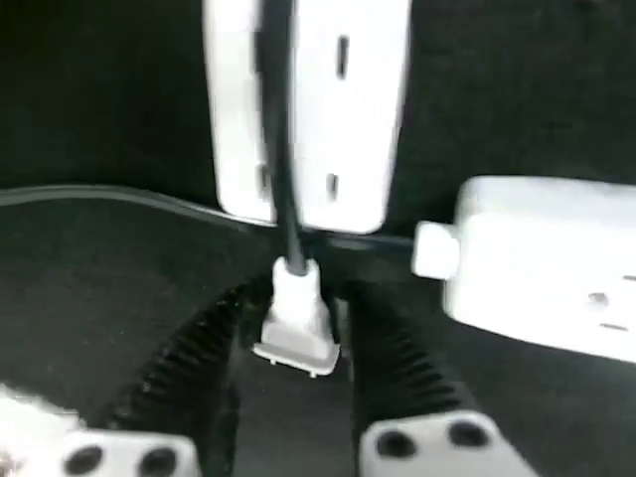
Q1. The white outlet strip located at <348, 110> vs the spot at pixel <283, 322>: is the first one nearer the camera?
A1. yep

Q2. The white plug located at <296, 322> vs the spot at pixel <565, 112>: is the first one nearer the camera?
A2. nope

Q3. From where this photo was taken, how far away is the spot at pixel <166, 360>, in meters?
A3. around 0.10 m

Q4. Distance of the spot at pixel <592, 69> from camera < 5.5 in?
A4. yep

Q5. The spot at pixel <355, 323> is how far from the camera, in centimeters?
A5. around 11 cm

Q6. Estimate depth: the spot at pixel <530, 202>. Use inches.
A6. around 3 in

